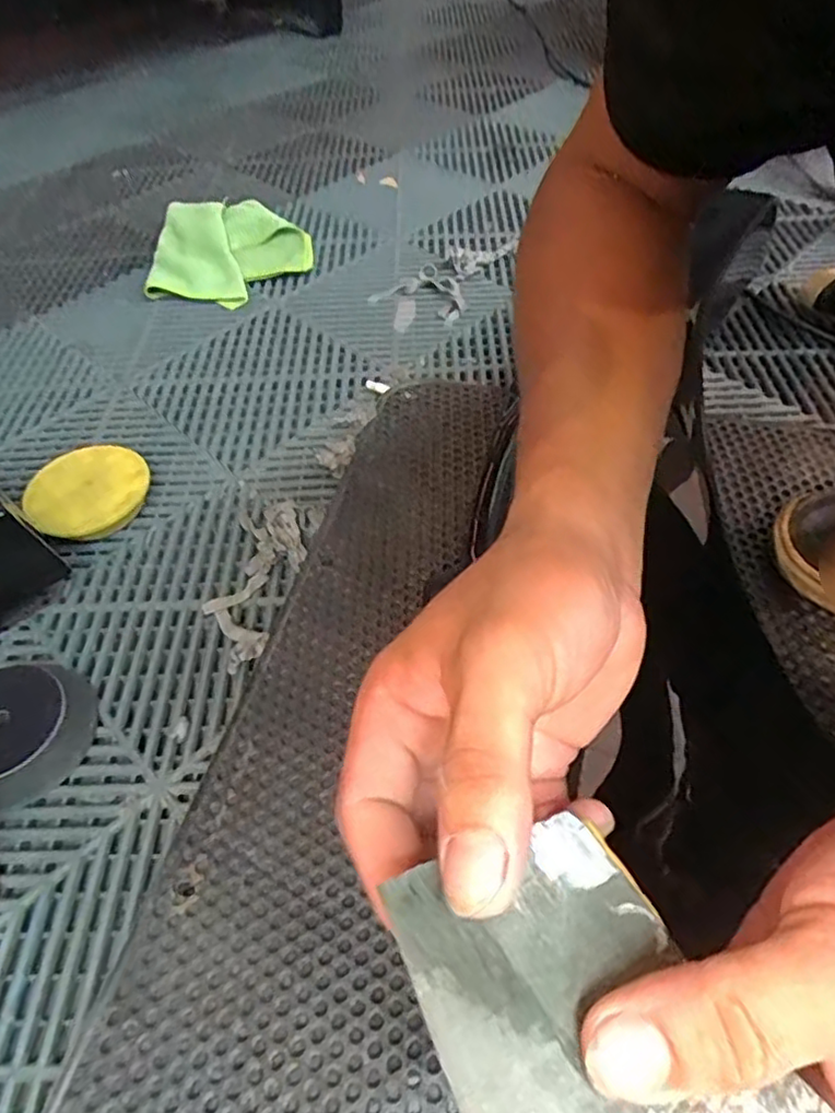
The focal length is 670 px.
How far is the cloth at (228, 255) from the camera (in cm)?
82.8
